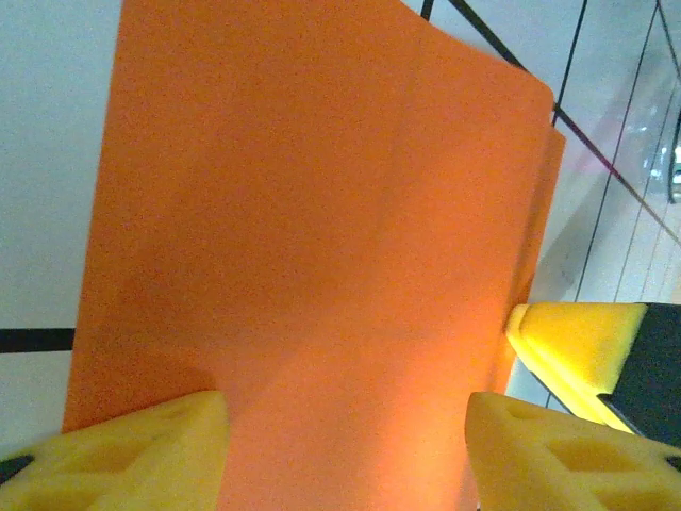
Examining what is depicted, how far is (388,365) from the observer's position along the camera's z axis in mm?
136

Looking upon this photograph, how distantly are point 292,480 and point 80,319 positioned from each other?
75mm

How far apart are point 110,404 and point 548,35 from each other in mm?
190

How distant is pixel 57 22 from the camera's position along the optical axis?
0.061 meters

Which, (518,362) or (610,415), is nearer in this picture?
(610,415)

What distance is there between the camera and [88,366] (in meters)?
0.074

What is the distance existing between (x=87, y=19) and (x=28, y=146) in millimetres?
21

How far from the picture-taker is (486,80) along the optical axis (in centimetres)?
14.0

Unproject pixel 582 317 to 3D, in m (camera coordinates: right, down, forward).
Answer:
(0.089, 0.022, 0.153)

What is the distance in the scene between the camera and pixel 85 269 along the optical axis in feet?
0.230

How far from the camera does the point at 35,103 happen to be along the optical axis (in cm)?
6.1

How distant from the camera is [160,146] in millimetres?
74

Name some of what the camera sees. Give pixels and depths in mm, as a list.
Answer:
- paper (310, 213): 101 mm

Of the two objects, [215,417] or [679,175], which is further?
[679,175]

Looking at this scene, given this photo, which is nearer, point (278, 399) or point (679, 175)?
point (278, 399)

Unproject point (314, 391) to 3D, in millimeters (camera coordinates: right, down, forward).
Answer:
(-7, 36, 115)

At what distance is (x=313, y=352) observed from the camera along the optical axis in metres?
0.111

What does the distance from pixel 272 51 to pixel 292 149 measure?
20 mm
